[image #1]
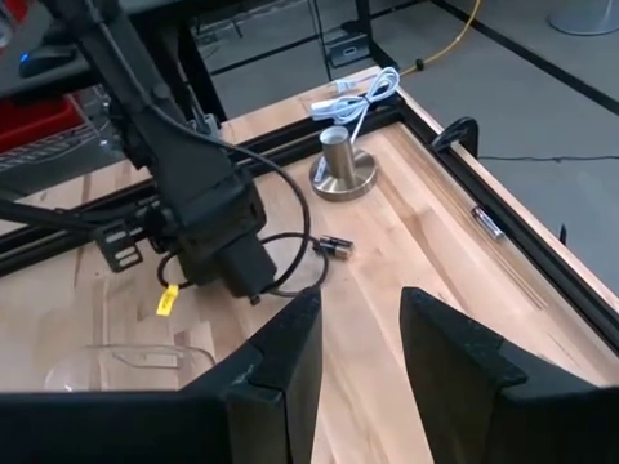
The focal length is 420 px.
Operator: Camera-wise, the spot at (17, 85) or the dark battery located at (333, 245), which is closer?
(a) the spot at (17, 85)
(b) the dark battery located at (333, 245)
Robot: b
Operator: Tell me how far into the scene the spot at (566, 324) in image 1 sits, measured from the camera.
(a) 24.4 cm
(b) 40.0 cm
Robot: b
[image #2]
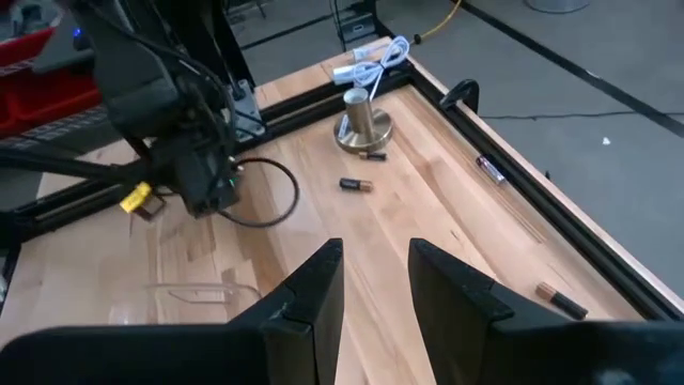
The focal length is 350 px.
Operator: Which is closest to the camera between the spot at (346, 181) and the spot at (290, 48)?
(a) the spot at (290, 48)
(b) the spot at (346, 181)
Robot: b
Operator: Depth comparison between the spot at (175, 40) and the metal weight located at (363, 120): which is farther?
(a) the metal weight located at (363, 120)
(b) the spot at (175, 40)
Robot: b
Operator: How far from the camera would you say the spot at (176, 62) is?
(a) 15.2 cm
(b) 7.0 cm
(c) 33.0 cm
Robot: c
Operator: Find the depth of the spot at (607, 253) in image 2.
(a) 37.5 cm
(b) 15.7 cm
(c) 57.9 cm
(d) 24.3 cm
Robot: a
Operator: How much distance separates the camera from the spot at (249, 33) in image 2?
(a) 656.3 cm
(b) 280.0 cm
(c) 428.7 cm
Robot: b
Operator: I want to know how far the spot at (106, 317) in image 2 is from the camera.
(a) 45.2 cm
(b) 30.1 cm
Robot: a
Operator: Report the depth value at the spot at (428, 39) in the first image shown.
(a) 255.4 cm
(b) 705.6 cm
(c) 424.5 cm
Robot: a
